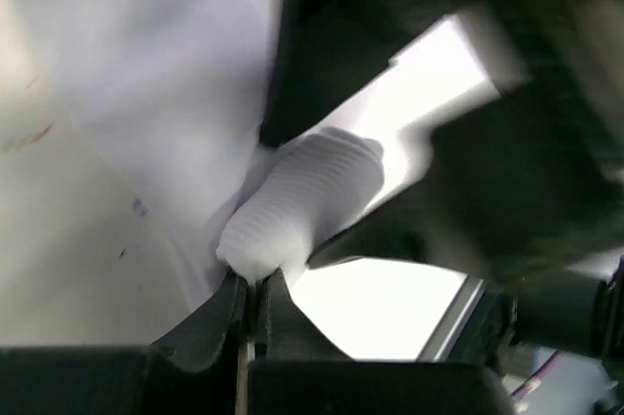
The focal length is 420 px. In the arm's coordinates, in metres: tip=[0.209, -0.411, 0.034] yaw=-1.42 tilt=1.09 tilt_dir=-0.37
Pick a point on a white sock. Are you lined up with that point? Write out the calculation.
White sock: at (306, 193)
Spot straight below the gripper: (222, 267)
Offset right in the image ~ 0.013 m
Offset up in the image ~ 0.027 m
Image right, in the arm's axes = (cos(yaw), sin(yaw)) = (cos(-1.42), sin(-1.42)) = (0.150, -0.989)
Image up, in the arm's axes = (-sin(yaw), cos(yaw)) = (0.989, 0.150)
Move = offset right * image right + offset up * image up = 0.013 * (0.150, -0.989) + 0.027 * (0.989, 0.150) = (0.029, -0.009) m
Goal = tip + move = (0.209, -0.411) + (0.029, -0.009) = (0.238, -0.420) m
Distance to move = sqrt(0.029**2 + (-0.009)**2) = 0.030 m
Lined up (within 0.02 m)? 0.030 >= 0.02, so no
